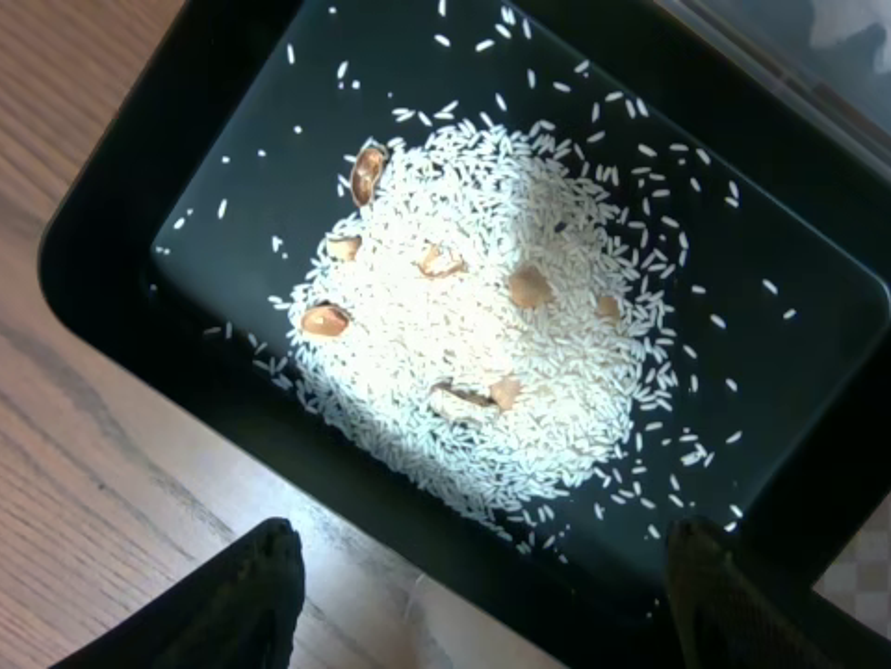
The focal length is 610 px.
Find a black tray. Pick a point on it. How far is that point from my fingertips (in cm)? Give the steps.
Where the fingertips would meet: at (474, 550), depth: about 9.5 cm
Black tray: at (856, 372), depth: about 23.0 cm
Ahead = object depth - fingertip depth = 23.0 - 9.5 = 13.5 cm
Right of the fingertips: about 14.6 cm
Down from the fingertips: about -2.0 cm
Total distance = sqrt(ahead^2 + right^2 + down^2) = sqrt(13.5^2 + 14.6^2 + (-2.0)^2) = 20.0 cm
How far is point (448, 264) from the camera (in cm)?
22.7
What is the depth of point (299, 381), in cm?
23.5
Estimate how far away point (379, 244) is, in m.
0.227
